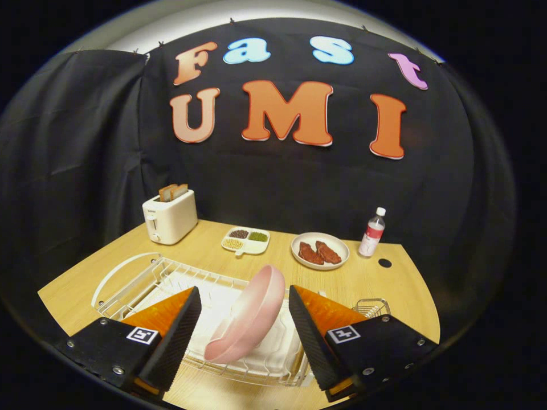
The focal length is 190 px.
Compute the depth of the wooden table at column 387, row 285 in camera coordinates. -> 42.1 centimeters
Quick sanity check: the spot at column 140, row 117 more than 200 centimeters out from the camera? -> No
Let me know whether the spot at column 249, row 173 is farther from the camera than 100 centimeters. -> No
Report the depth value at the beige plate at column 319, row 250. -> 57.8 centimeters
